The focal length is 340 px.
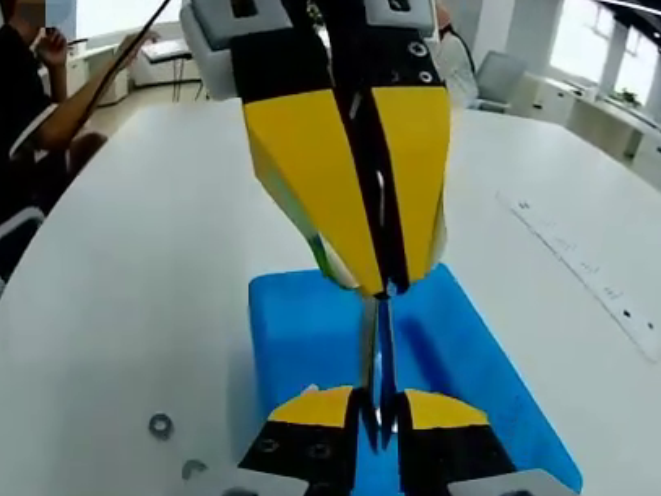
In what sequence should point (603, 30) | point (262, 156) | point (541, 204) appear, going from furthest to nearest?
point (603, 30)
point (541, 204)
point (262, 156)

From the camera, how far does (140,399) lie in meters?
0.17

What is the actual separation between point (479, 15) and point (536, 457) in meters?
5.16

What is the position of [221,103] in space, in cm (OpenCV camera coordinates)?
(-23.7, -29.7, 65.2)

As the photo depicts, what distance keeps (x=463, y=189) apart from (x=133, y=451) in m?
0.44

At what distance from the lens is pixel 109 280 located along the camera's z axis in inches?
9.64

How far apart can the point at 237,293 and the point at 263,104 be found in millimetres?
199

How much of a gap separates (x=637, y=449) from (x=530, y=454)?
12.5 cm

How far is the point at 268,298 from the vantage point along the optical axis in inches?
7.50

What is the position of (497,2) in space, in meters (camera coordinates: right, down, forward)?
(1.952, -3.062, 3.073)

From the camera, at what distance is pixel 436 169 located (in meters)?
0.07

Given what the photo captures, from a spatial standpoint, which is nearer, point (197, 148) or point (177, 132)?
point (197, 148)

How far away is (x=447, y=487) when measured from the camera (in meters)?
0.05

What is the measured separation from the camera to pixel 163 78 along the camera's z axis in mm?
3744

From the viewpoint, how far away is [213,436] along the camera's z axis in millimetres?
162

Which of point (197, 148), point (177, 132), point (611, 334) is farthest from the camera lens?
point (177, 132)

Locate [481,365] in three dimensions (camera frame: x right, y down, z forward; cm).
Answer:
(7.9, 6.4, 16.5)

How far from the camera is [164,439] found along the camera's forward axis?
15.5 centimetres

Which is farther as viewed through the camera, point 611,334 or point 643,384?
point 611,334

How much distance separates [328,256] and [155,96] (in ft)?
14.52

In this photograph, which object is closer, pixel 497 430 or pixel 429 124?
pixel 429 124

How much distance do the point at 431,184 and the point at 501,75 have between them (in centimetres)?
236.6

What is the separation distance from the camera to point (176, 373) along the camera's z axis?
19.1cm
